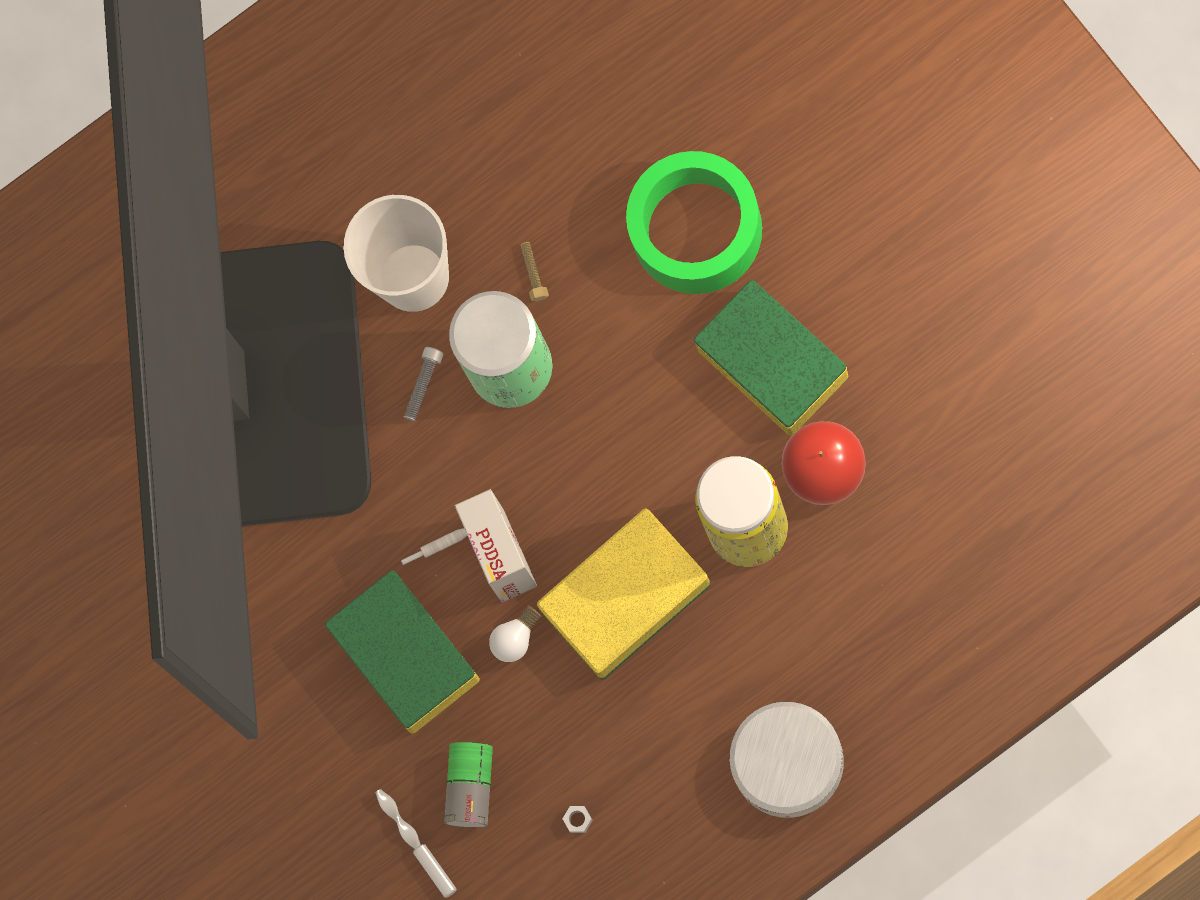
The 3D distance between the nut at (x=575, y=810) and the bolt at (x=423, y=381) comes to 0.4 m.
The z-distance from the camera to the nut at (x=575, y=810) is 3.7 m.
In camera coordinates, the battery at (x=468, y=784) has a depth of 3.7 m.
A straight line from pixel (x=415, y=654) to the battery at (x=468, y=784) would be 0.1 m long.
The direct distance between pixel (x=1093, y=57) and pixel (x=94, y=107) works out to 1.3 m.
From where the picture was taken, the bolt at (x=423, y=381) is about 3.8 m away.
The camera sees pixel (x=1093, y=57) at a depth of 3.8 m.
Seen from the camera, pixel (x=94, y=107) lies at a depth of 4.8 m.
